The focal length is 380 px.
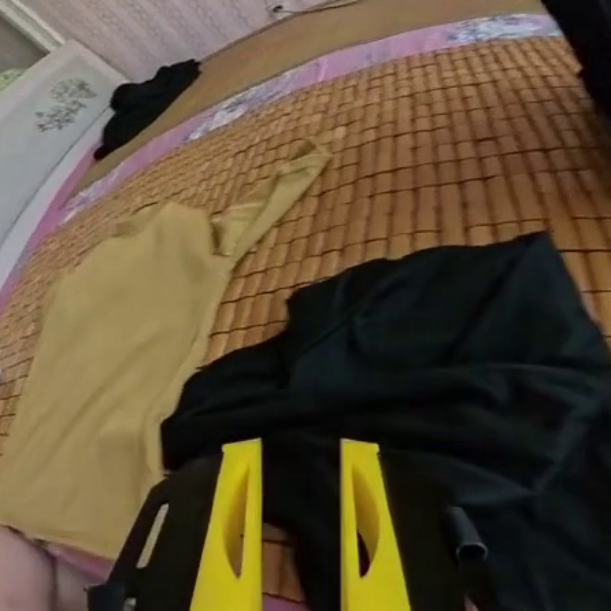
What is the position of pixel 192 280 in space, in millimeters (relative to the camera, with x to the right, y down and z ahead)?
(-132, -34, 454)

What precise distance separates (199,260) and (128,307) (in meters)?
0.12

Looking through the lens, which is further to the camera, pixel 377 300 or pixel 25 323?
pixel 25 323

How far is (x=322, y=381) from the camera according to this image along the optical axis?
24.7 centimetres

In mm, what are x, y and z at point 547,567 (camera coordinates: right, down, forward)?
(123, 117, 135)

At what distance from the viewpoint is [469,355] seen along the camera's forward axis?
0.700 feet

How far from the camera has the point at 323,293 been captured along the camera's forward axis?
291 millimetres

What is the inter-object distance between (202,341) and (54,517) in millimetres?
270

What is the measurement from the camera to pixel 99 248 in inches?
26.52

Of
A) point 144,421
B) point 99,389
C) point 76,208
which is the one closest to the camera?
point 144,421

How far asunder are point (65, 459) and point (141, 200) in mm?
527

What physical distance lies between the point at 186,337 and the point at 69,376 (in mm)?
235

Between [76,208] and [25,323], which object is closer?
[25,323]

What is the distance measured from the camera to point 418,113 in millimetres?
467

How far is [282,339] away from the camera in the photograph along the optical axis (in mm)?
303

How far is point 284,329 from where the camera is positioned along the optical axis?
1.055ft

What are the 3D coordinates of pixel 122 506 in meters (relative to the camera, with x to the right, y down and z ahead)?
(-0.173, 0.173, 0.296)

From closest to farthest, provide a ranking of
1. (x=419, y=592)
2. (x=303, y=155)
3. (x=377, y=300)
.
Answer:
1. (x=419, y=592)
2. (x=377, y=300)
3. (x=303, y=155)

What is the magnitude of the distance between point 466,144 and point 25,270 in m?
1.19

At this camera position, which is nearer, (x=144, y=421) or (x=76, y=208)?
(x=144, y=421)

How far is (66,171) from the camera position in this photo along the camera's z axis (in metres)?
1.33

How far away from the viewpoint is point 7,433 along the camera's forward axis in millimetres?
513

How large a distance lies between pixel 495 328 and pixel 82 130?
1.74m
